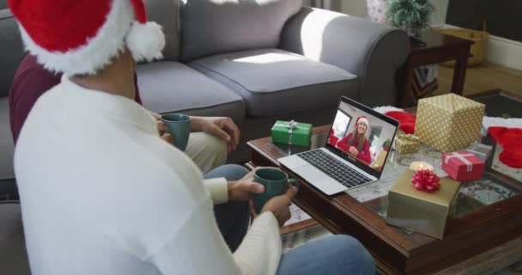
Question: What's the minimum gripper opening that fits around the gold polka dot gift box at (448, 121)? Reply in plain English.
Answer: Close to 21 centimeters.

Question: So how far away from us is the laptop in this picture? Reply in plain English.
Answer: I'd say 260 centimeters.

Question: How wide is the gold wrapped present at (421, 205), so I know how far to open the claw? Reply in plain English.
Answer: 17 centimeters, roughly.

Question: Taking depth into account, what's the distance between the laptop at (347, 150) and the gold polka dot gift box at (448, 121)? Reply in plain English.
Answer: Straight line: 33 centimeters.

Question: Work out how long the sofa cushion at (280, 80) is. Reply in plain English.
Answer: It's about 70 centimeters long.

